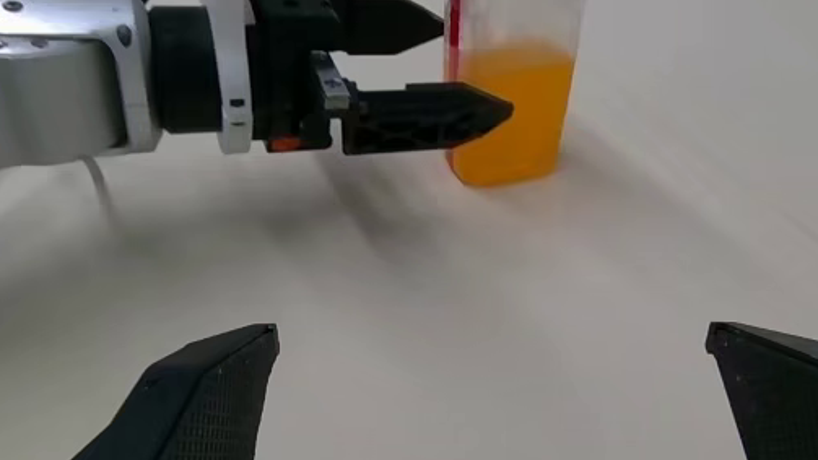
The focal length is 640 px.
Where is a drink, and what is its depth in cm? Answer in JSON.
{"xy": [529, 75], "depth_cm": 30.0}
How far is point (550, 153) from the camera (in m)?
0.331
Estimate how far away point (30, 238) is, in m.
0.296
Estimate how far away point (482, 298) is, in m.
0.271
